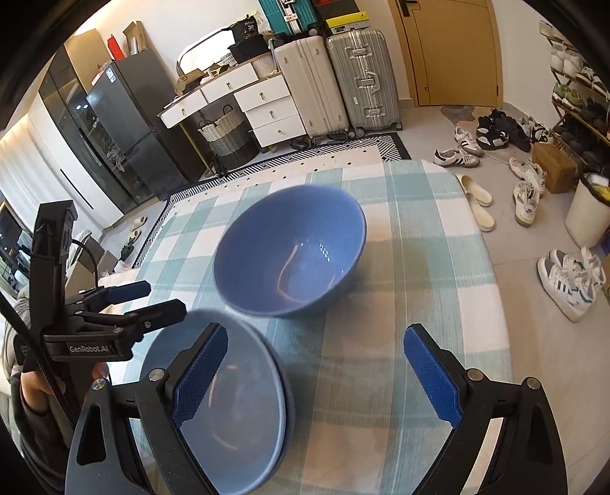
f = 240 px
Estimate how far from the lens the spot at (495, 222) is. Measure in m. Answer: 0.796
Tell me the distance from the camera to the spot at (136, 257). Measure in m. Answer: 1.608
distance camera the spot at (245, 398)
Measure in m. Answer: 0.230
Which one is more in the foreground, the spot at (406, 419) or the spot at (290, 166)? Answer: spot at (406, 419)
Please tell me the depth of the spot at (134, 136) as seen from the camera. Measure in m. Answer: 1.403
